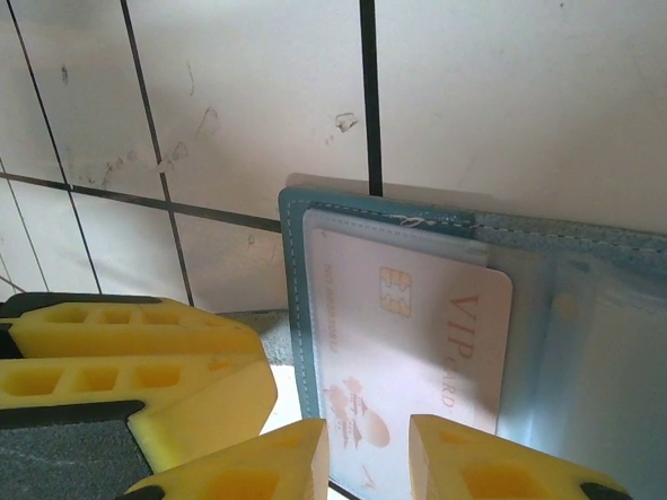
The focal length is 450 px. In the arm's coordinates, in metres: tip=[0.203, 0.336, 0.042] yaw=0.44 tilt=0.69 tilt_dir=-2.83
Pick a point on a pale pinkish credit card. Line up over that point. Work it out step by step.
Pale pinkish credit card: at (410, 324)
Going straight down, the gripper lands at: (431, 383)
Error right in the picture ≈ -0.007 m
Error up in the picture ≈ 0.014 m
Picture right, in the arm's axes = (cos(yaw), sin(yaw)) = (cos(0.44), sin(0.44)) = (0.905, 0.426)
Picture up, in the arm's axes = (-sin(yaw), cos(yaw)) = (-0.426, 0.905)
Move = error right × picture right + error up × picture up = -0.007 × (0.905, 0.426) + 0.014 × (-0.426, 0.905) = (-0.012, 0.010) m
New position = tip + move = (0.203, 0.336) + (-0.012, 0.010) = (0.191, 0.346) m
Distance to move = √((-0.012)² + 0.010²) = 0.016 m
Lined up before moving (within 0.02 m)? 0.016 < 0.02, so yes
